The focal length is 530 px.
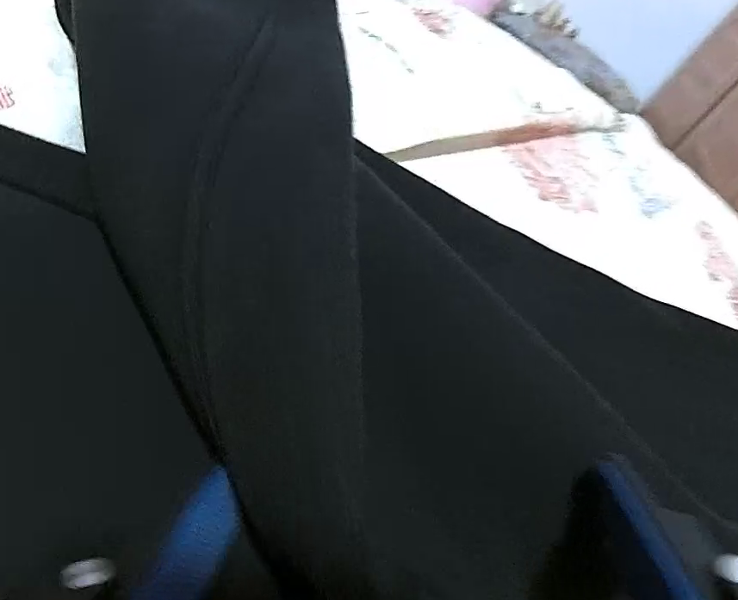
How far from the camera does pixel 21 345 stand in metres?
0.106

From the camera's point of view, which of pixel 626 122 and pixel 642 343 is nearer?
pixel 642 343

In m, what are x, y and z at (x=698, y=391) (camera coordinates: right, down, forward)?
(0.145, 0.039, 0.201)

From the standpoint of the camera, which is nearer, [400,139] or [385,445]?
[385,445]

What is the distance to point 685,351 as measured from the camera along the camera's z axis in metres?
0.208

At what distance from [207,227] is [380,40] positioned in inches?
8.98

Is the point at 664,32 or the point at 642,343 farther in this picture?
the point at 664,32

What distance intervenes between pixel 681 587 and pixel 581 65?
1.558 meters

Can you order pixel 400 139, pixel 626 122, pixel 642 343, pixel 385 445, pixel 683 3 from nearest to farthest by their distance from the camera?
pixel 385 445 < pixel 642 343 < pixel 400 139 < pixel 626 122 < pixel 683 3

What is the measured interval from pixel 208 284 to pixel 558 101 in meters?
0.328

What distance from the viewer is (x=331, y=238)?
0.109 m

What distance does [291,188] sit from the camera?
112mm

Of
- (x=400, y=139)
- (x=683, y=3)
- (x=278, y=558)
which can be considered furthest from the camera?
(x=683, y=3)

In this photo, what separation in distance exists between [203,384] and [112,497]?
0.032 meters

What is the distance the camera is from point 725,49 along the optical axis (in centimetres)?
118.5

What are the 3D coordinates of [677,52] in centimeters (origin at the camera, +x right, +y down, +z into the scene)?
(99.0, -83.9, 140.5)

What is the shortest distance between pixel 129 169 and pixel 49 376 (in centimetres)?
5.3

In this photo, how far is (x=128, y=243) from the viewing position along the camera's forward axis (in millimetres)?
118

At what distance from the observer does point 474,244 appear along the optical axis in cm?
19.2

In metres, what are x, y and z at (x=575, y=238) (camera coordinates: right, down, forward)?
(0.102, -0.032, 0.250)

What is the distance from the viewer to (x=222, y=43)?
0.126m

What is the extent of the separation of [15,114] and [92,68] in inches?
1.93

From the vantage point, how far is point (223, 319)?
0.104 metres
